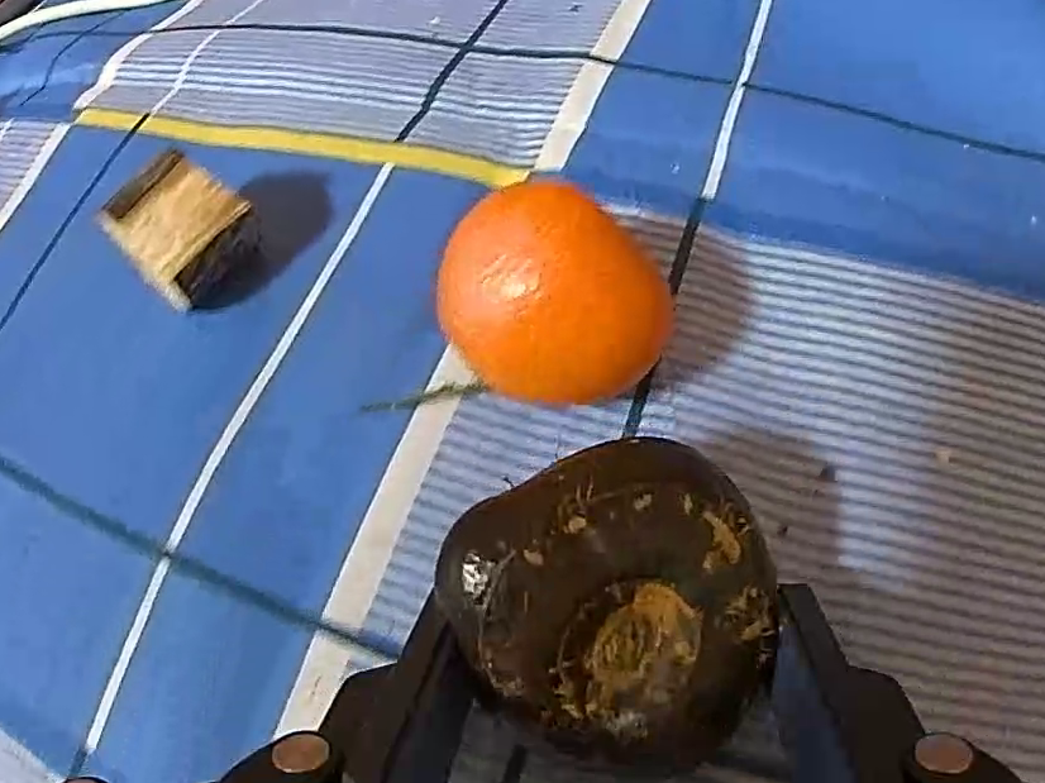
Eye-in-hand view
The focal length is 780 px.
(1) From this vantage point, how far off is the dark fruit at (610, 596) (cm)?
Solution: 9.4 cm.
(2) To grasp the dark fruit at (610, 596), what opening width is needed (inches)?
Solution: 1.6 in.
